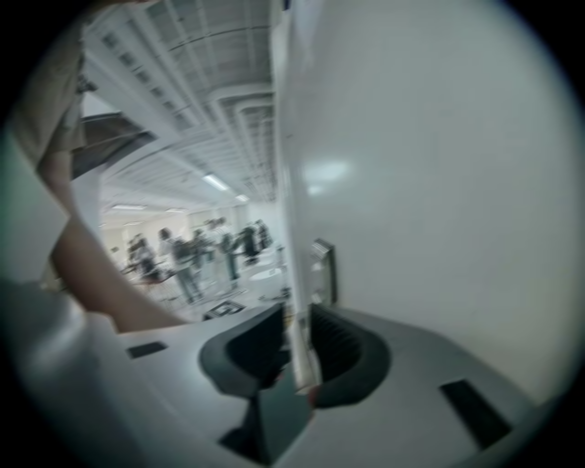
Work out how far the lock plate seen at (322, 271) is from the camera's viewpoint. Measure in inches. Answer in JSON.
{"answer_in": 7.5}
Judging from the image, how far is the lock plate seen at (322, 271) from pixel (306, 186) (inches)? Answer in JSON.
{"answer_in": 6.3}
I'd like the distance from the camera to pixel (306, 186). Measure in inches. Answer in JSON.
{"answer_in": 10.1}
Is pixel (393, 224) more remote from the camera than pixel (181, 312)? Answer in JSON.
{"answer": false}
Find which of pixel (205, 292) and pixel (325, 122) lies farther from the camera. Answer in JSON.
{"answer": "pixel (205, 292)"}
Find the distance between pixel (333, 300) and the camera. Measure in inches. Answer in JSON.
{"answer_in": 6.9}
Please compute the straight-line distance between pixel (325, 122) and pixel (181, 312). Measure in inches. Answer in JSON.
{"answer_in": 134.8}
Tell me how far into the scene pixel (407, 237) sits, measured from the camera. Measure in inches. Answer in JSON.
{"answer_in": 2.3}
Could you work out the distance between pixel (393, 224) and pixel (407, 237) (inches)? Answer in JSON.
{"answer_in": 0.4}
